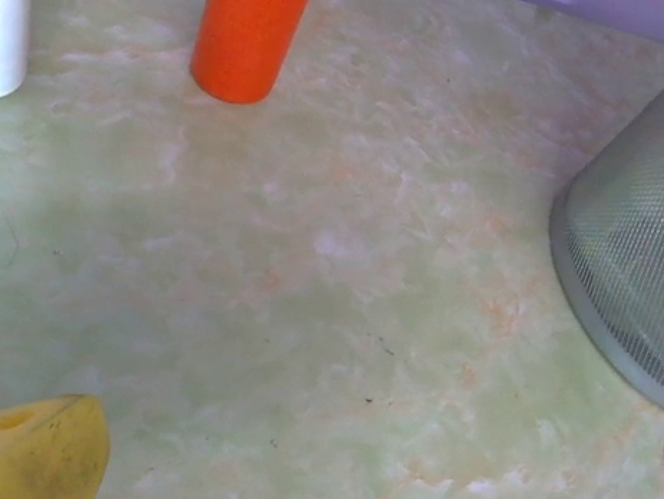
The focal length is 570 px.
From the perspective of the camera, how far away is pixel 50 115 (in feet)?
0.98

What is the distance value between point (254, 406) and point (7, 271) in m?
0.12

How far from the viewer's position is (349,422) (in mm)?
278

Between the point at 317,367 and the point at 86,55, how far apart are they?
22.0 centimetres

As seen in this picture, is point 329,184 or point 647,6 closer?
point 329,184

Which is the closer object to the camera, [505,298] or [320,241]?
[320,241]

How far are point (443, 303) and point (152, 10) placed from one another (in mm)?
262

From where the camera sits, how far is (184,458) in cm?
24.5

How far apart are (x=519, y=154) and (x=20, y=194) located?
1.119ft

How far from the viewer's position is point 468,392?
31.1 cm

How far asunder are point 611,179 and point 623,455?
170mm

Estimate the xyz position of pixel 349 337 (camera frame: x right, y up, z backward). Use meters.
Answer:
(0.010, -0.046, -0.301)

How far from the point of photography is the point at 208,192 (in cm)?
31.3

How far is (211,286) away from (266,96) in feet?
0.45

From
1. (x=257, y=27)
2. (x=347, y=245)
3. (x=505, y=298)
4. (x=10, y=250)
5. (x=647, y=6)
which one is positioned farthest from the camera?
(x=647, y=6)

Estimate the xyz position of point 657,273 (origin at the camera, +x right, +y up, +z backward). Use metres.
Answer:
(0.194, -0.014, -0.320)

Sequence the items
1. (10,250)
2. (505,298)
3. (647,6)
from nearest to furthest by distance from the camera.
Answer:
(10,250)
(505,298)
(647,6)

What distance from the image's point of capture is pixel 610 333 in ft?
1.18

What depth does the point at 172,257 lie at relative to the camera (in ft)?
0.94

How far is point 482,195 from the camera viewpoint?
1.296 feet

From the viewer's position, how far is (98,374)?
0.815 ft

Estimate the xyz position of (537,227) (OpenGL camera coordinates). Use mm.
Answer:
(150, 16, -401)

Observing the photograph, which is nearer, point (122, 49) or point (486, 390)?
point (486, 390)
